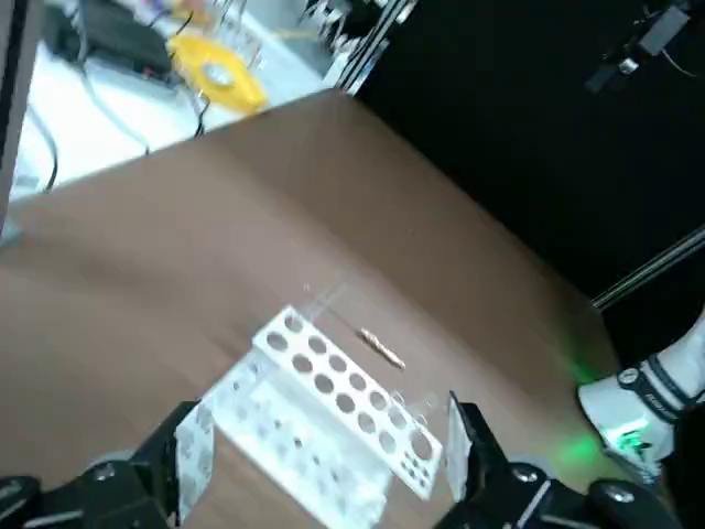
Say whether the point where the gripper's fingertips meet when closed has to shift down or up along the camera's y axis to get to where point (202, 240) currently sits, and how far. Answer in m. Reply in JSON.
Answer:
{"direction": "up", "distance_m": 0.091}

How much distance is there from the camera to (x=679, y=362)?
0.806 metres

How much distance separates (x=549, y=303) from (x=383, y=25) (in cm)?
95.2

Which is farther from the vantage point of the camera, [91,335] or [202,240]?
[202,240]

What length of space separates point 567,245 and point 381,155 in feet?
2.393

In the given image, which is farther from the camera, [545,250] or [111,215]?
[545,250]

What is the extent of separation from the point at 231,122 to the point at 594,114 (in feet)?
3.437

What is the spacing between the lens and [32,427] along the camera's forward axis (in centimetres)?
34.0

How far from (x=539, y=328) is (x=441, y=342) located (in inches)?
17.12

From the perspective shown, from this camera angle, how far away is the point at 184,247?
0.557m

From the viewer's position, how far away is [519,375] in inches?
33.58

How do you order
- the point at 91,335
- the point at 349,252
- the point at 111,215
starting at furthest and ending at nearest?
the point at 349,252, the point at 111,215, the point at 91,335

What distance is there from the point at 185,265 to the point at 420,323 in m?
0.414

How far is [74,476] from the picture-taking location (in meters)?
0.333

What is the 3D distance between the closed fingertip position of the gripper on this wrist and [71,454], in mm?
305

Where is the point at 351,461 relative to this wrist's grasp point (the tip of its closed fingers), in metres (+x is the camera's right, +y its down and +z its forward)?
(0.005, 0.165, 0.325)

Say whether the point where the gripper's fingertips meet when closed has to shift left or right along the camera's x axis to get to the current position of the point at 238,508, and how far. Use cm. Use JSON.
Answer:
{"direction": "left", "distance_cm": 9.7}

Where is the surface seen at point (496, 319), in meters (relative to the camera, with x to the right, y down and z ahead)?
(0.318, 0.109, 0.958)

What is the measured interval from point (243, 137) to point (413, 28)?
75.9 centimetres

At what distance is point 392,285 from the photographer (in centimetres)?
79.1

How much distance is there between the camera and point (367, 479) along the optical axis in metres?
0.481

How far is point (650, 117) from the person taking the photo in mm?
1214

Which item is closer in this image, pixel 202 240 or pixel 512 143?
pixel 202 240

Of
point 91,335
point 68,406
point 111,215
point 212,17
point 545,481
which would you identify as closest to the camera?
point 545,481

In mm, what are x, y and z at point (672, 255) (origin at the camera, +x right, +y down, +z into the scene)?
(1004, -49, 1337)

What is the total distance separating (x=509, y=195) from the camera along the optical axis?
1.427 metres

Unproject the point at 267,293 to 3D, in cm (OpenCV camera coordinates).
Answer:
(-12.0, 3.2, 59.0)
